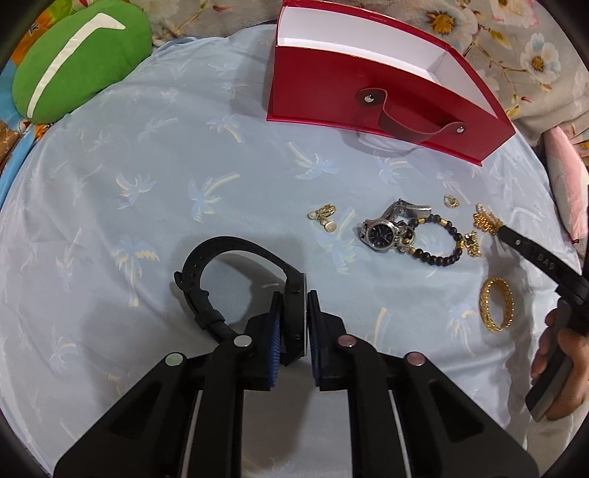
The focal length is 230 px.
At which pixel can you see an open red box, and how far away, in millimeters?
(331, 92), 185 millimeters

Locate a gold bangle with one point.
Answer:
(497,305)

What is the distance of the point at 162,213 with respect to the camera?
157 mm

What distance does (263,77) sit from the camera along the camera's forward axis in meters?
0.261

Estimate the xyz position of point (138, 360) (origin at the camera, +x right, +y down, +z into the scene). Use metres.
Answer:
(-0.104, 0.081, 0.108)

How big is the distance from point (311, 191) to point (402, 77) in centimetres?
14.4

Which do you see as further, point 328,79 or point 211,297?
point 328,79

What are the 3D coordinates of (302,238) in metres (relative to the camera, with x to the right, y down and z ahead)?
(0.006, 0.000, 0.162)

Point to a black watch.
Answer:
(236, 254)

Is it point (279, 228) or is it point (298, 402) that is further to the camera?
point (279, 228)

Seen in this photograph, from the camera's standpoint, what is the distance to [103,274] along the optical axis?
5.01 inches

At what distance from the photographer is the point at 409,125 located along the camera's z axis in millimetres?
212

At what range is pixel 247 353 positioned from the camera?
68 mm

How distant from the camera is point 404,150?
22.7 centimetres

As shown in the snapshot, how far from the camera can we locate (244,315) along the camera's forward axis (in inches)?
5.24

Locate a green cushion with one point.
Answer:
(77,59)

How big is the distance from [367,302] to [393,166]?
0.145m

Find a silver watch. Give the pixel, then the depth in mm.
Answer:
(383, 232), 158 mm

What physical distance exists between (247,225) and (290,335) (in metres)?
0.088

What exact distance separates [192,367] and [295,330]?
2.03 inches

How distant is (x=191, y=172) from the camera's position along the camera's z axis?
0.583ft
